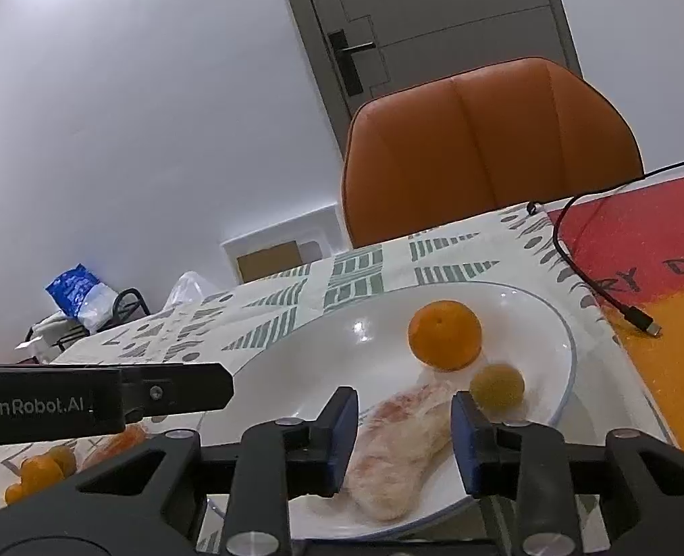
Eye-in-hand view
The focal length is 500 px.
Q1. Work out how far the surface at column 560, row 401 is from the camera's viewpoint. Use meters. A rough figure will do.
A1. I'd say 0.18 meters.

Q2. Of the surface at column 493, row 440 and the surface at column 564, row 430, which has the smaller depth?
A2. I'd say the surface at column 493, row 440.

Q3. Which is nearer to us in this shot, the surface at column 378, row 398 or the surface at column 3, row 261?
A3. That's the surface at column 378, row 398.

Q4. Please report the distance between the lens and the surface at column 415, row 440. Use meters. A rough figure will do.
A4. Estimated at 0.23 meters.

Q5. Let me know the depth of the surface at column 280, row 46. Use meters. A rough figure will do.
A5. 1.61 meters.

